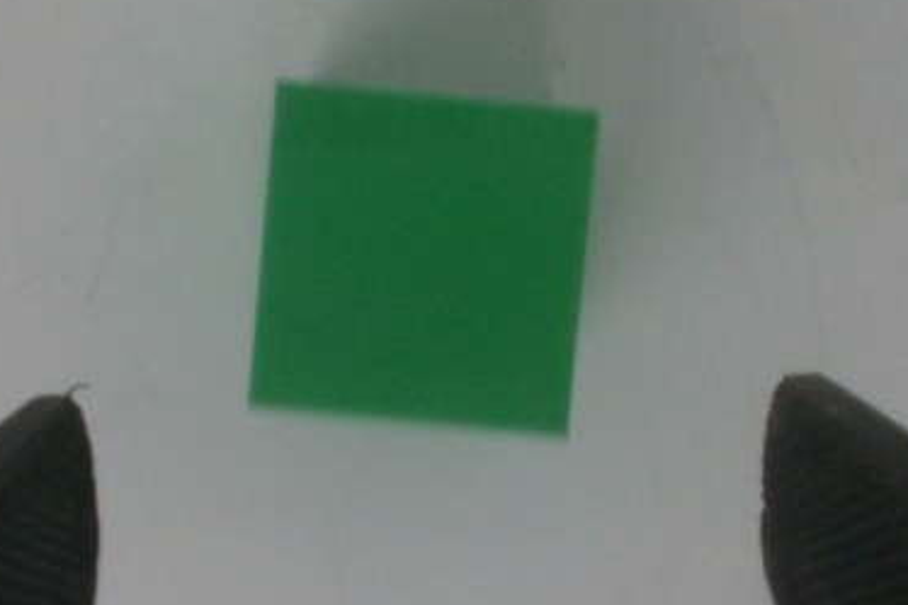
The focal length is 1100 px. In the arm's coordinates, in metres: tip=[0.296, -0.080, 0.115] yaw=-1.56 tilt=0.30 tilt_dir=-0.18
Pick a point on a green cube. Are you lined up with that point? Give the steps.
Green cube: pixel (428, 258)
Where the gripper would land: (398, 364)
Offset right in the picture ≈ 0.005 m
Offset up in the picture ≈ 0.017 m
Picture right, in the arm's axes = (cos(yaw), sin(yaw)) = (cos(-1.56), sin(-1.56)) = (0.011, -1.000)
Picture up, in the arm's axes = (-sin(yaw), cos(yaw)) = (1.000, 0.011)
Move = offset right * picture right + offset up * picture up = 0.005 * (0.011, -1.000) + 0.017 * (1.000, 0.011) = (0.017, -0.005) m
Goal = tip + move = (0.296, -0.080) + (0.017, -0.005) = (0.313, -0.085) m
Distance to move = sqrt(0.017^2 + (-0.005)^2) = 0.018 m
Lined up (within 0.02 m)? 0.018 < 0.02, so yes
